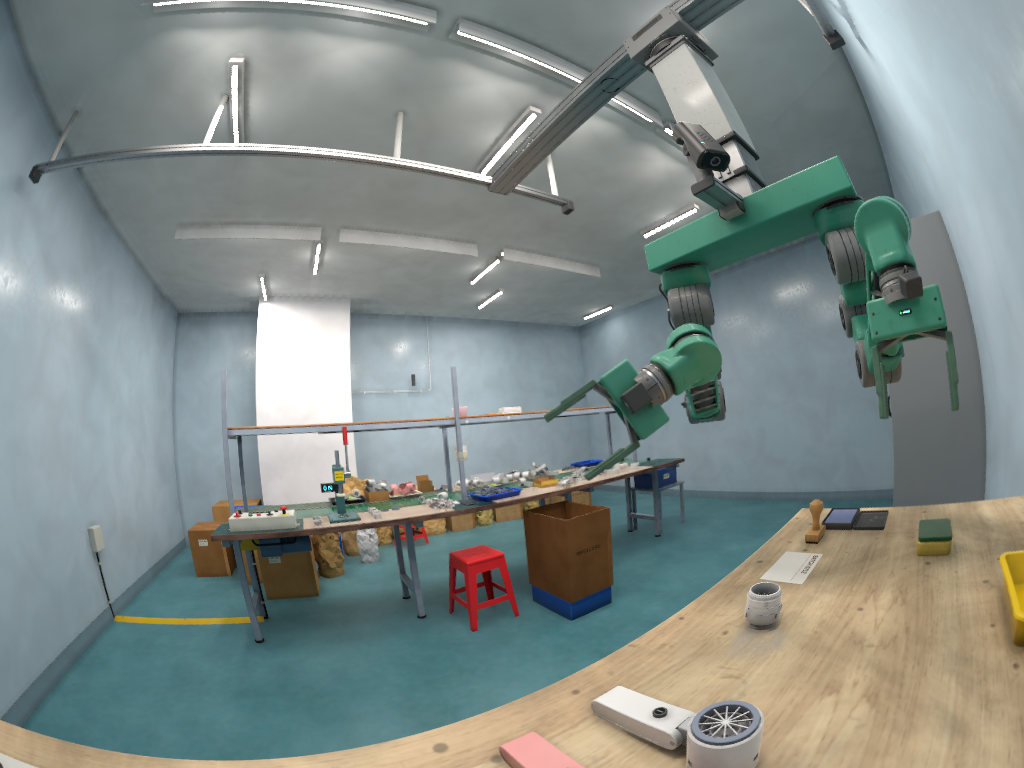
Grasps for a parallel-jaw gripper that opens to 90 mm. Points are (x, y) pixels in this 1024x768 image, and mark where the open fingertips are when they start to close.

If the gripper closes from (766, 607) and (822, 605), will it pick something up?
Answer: No

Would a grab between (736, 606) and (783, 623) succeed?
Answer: Yes

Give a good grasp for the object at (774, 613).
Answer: [[739, 615], [786, 614]]

